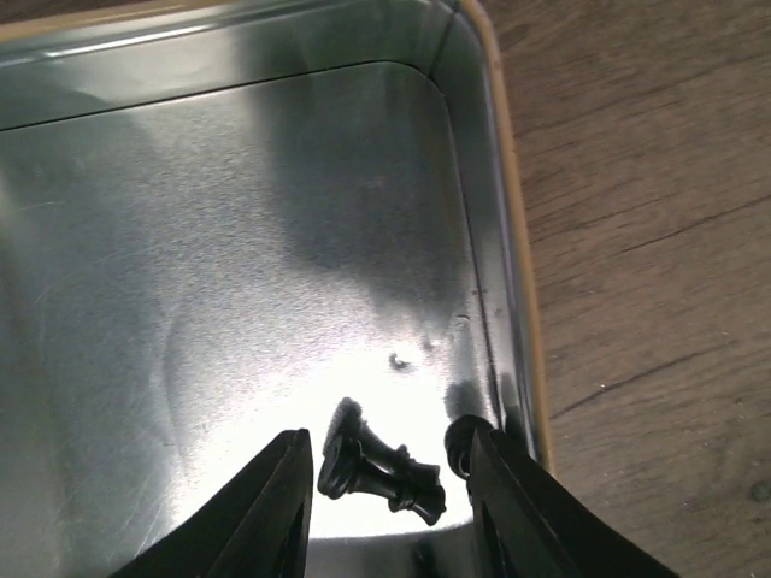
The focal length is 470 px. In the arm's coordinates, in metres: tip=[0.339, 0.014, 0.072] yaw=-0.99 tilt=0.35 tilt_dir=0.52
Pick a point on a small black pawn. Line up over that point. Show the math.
Small black pawn: at (349, 472)
Going straight down, the gripper lands at: (386, 381)
Offset right in the picture ≈ -0.011 m
Offset up in the picture ≈ -0.025 m
Picture right, in the arm's axes = (cos(yaw), sin(yaw)) = (cos(-0.99), sin(-0.99)) = (0.549, -0.836)
Picture up, in the arm's axes = (-sin(yaw), cos(yaw)) = (0.836, 0.549)
Move = offset right × picture right + offset up × picture up = -0.011 × (0.549, -0.836) + (-0.025) × (0.836, 0.549) = (-0.027, -0.005) m
Goal = tip + move = (0.339, 0.014) + (-0.027, -0.005) = (0.312, 0.009) m
Distance to move = √((-0.027)² + (-0.005)²) = 0.027 m
Lined up to begin with (within 0.02 m)? 0.027 ≥ 0.02, so no
